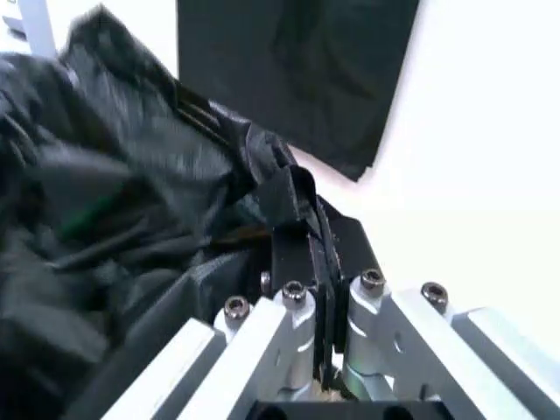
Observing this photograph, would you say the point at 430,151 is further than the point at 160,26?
No

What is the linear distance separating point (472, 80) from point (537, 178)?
12.0 centimetres

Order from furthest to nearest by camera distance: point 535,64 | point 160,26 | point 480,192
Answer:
point 160,26, point 480,192, point 535,64

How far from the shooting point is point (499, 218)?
37.3cm

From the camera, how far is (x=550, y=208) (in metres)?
0.343

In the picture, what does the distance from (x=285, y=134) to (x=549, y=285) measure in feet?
1.316

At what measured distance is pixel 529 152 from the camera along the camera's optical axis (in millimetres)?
332

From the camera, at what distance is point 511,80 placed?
1.037 ft

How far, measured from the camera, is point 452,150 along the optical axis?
1.212 feet

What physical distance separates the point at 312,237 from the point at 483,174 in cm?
35.9

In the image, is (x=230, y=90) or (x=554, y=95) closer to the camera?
(x=554, y=95)

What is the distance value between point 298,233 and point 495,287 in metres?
0.434

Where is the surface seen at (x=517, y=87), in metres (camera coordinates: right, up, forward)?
(0.276, 0.104, 0.316)

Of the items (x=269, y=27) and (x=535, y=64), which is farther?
(x=269, y=27)

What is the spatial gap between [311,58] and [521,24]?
0.755 ft

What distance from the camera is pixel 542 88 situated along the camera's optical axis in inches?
12.08

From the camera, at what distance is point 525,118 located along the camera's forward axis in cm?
32.3

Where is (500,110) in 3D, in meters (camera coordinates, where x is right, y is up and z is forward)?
(0.267, 0.089, 0.331)

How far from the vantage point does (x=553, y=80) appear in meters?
0.300

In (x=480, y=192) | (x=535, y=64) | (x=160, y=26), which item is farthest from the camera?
(x=160, y=26)

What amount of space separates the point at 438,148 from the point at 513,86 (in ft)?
0.294

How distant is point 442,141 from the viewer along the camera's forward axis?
1.218 feet

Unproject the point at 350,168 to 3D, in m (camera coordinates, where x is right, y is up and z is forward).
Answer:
(0.113, 0.048, 0.426)
